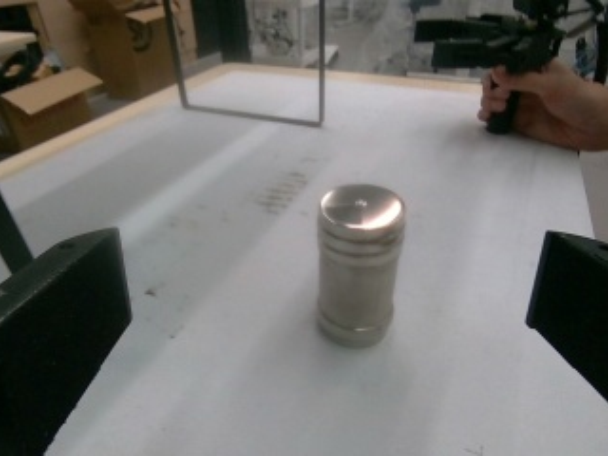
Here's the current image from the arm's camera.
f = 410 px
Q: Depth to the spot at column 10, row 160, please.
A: 47cm.
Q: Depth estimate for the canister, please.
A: 19cm.
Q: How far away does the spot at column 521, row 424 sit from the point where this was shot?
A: 19cm.
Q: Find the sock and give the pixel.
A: I'd need a view that shows the sock, and this one doesn't.
